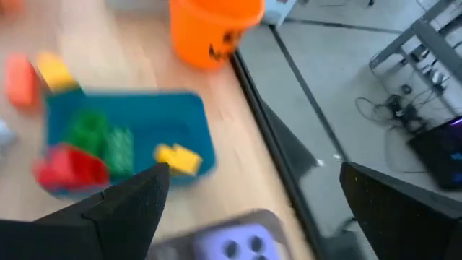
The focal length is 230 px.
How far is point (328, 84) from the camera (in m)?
2.008
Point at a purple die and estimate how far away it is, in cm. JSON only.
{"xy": [242, 242], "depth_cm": 24.2}
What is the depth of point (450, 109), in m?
2.216
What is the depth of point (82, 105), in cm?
29.3
